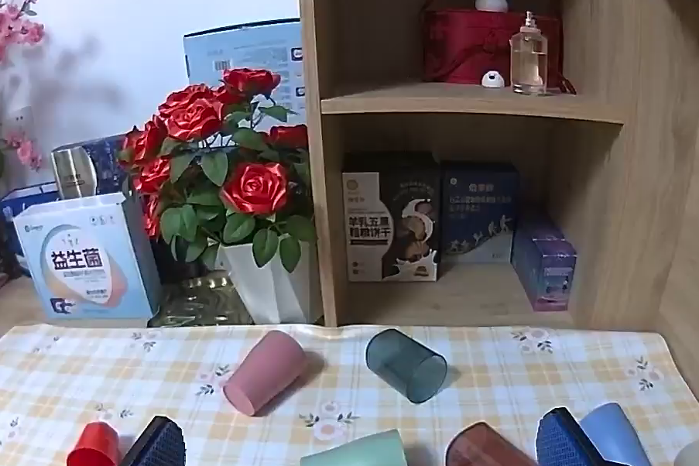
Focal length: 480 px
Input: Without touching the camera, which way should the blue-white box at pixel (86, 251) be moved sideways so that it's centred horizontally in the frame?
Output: Right
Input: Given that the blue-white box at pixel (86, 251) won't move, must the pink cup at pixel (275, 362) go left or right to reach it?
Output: Left
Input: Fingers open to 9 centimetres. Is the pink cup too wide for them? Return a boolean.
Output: False
